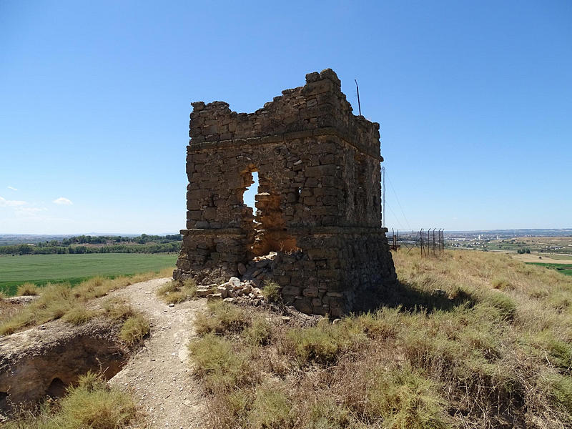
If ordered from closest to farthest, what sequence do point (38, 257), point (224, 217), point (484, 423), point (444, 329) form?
point (484, 423) < point (444, 329) < point (224, 217) < point (38, 257)

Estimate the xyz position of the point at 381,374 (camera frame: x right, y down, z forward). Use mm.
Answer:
(1377, 2306, 4805)

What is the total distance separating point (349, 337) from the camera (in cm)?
611

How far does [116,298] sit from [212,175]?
424cm

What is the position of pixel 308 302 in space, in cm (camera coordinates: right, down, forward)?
(52, 203, 773)

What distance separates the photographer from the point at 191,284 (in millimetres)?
9594

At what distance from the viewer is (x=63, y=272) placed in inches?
825

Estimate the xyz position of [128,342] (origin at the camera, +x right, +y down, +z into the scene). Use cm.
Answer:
(-323, 263, 682)

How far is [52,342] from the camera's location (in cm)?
675

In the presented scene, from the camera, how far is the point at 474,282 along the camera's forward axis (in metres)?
12.8

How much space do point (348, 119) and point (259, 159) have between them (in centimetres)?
278

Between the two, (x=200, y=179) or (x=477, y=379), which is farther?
(x=200, y=179)

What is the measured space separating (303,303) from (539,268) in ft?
61.2

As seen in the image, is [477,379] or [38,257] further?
[38,257]

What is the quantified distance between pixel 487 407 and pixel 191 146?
920 cm

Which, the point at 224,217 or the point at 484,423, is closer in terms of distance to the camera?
the point at 484,423

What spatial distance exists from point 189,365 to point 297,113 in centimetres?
622

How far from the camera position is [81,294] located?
9.78m

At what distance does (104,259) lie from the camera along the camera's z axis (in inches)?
1235

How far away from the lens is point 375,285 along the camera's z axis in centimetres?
946

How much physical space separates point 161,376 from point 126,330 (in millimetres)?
1677

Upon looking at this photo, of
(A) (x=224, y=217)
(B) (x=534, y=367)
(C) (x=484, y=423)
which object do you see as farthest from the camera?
(A) (x=224, y=217)

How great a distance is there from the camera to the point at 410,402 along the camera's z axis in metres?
4.21
